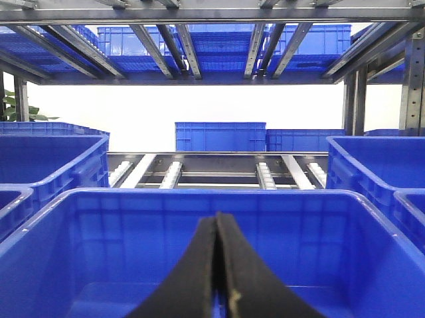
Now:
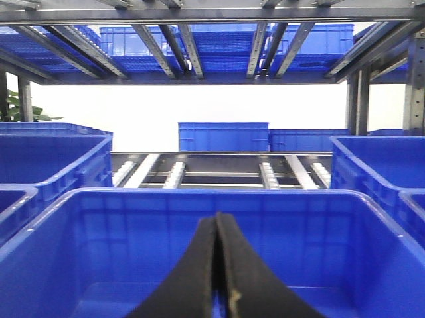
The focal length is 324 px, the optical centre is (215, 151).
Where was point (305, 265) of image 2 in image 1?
[300, 265]
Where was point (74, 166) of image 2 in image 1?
[70, 166]
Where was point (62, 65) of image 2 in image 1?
[59, 64]
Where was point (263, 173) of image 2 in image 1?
[260, 173]
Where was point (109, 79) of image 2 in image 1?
[107, 78]
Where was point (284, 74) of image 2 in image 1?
[281, 74]
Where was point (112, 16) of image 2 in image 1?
[110, 16]
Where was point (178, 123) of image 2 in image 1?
[176, 123]
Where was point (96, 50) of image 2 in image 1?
[94, 50]
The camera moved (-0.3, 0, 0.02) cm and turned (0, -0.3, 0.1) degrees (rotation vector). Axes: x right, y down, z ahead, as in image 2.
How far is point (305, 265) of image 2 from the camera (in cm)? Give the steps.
Match in image 1: (300, 265)
Lens distortion: small
Without the rotation = (300, 265) rotated by (0, 0.3, -0.1) degrees = (302, 265)
Parallax in x = 302 - 305 = -3 px, too small to triangulate
Depth ~ 48.0 cm
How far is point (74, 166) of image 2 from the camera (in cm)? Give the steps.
Match in image 1: (70, 166)
Lens distortion: small
Without the rotation = (70, 166) rotated by (0, 0.3, -0.1) degrees = (72, 166)
Parallax in x = 72 - 74 = -2 px, too small to triangulate
Depth ~ 57.6 cm
